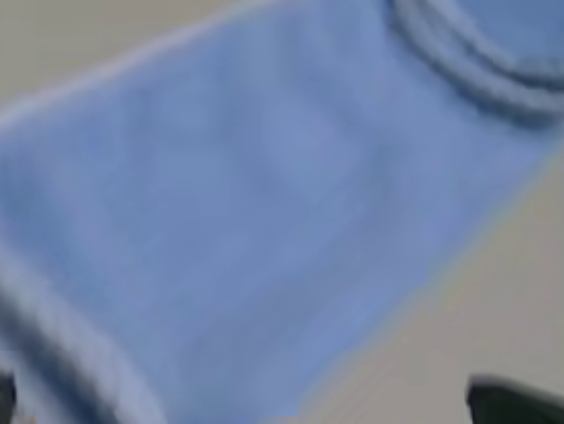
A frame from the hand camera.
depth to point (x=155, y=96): 0.25m
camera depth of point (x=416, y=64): 0.33m
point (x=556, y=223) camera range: 0.33m
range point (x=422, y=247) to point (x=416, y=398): 0.05m
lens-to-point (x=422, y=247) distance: 0.27m
